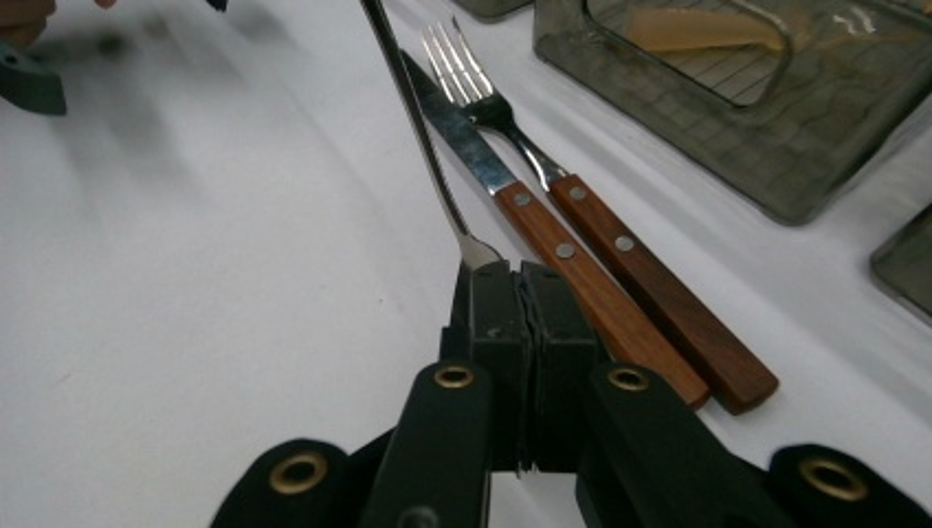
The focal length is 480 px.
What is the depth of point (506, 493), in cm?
13.1
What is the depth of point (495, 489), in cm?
13.1
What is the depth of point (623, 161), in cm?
19.6
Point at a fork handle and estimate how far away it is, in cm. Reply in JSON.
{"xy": [741, 379], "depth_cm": 13.4}
